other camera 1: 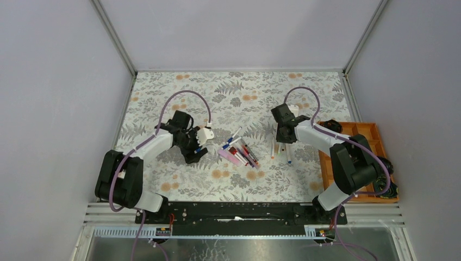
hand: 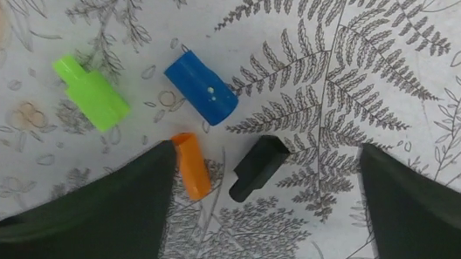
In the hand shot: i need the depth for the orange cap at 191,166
17.1 cm

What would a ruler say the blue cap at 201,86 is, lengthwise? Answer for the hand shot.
3.1 cm

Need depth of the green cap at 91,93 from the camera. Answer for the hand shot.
15.7 cm

